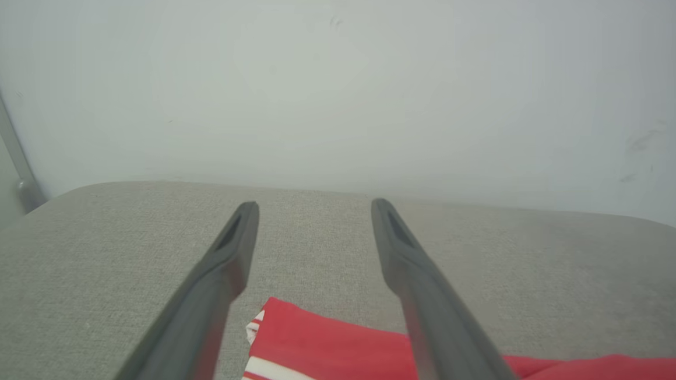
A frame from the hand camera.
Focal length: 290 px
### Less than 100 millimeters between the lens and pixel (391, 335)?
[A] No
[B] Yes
A

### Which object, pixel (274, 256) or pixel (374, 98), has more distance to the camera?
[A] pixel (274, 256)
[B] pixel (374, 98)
B

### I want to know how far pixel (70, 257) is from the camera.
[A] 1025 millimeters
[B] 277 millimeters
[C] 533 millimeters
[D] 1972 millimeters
B

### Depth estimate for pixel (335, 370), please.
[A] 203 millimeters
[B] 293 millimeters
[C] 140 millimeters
A

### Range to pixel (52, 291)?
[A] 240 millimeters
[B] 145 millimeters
A

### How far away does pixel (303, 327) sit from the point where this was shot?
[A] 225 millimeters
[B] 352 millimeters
A

